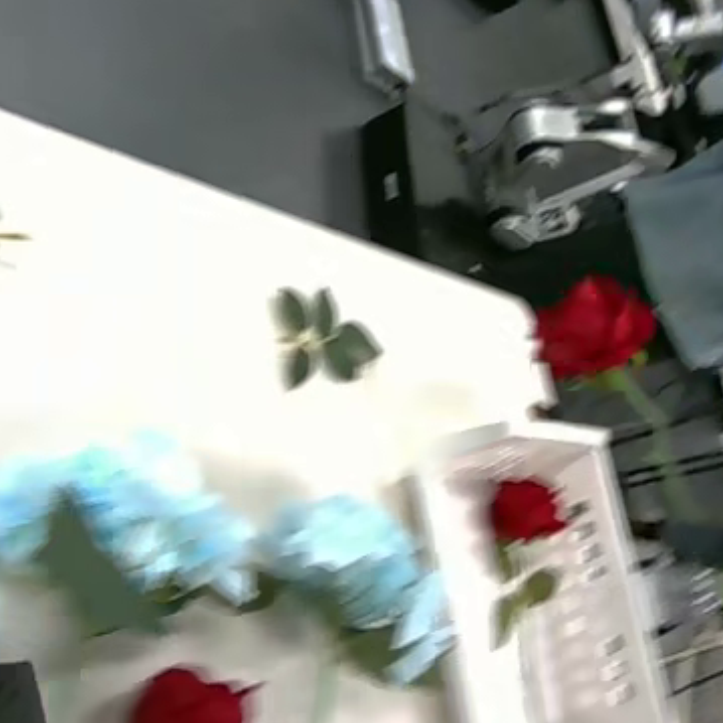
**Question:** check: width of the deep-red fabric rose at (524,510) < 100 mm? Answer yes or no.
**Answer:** Yes

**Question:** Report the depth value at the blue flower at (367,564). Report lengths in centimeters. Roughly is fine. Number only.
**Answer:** 58

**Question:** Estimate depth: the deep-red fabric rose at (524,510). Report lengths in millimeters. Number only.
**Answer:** 823

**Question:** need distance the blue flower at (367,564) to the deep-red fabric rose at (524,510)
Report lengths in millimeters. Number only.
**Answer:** 293

